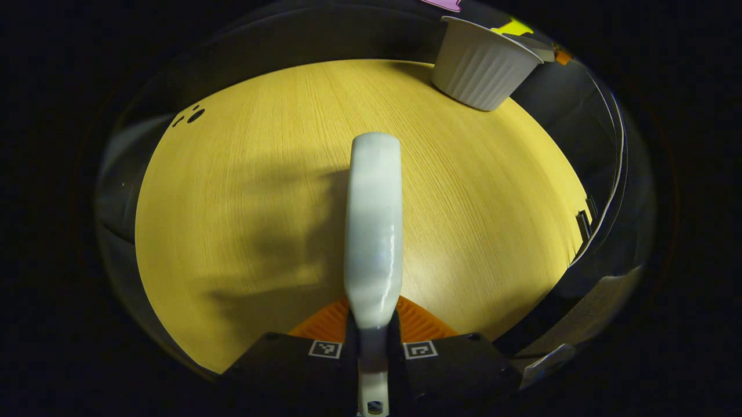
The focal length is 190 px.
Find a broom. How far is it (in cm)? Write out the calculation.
Location: (374, 220)
Edges: (344, 274), (402, 275)
Span in pixels = √((402 − 344)² + (275 − 274)²) = 58 px
Real span ≈ 3.3 cm
Distance from the camera = focal length × real span ÷ span in pixels = 190 × 3.3 ÷ 58 = 10.8 cm
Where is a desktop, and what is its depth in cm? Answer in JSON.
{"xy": [464, 202], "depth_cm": 19.3}
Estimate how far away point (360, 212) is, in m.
0.11
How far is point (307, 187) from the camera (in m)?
0.18
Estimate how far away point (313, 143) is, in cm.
19.0
